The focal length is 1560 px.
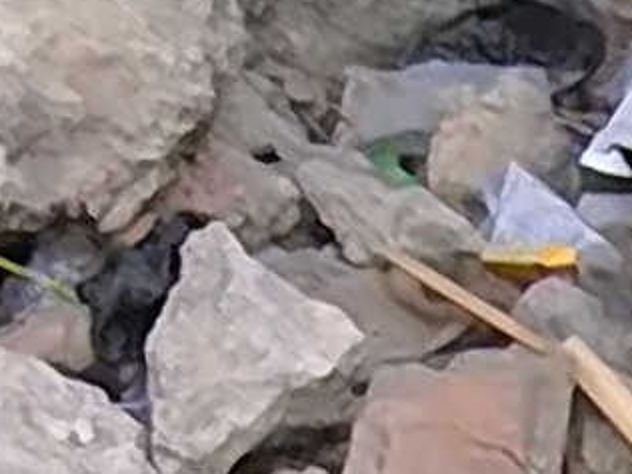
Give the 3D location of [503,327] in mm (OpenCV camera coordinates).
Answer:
(150, 72, 1247)

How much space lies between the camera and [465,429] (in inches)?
41.47

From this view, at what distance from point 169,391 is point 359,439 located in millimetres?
152

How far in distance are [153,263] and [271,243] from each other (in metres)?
0.194

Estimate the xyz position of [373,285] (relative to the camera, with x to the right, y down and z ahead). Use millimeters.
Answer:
(49, 41, 1333)

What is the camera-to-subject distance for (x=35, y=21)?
4.139 feet

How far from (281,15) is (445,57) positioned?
175 millimetres

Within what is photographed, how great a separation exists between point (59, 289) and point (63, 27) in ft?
0.700

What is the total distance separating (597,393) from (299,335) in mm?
238

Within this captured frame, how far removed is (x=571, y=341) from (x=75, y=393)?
0.380 m

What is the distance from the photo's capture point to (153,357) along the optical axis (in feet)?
3.821

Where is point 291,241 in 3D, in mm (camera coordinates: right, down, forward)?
(-22, 4, 1394)

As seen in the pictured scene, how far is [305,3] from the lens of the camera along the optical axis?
1623 millimetres

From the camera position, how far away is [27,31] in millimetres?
1261

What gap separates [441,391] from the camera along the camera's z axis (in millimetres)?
1107

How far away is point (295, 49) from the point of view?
1.638 metres

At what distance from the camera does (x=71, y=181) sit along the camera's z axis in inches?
49.24

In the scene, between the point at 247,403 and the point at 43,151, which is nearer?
the point at 247,403

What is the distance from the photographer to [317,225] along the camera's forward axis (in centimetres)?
139.7
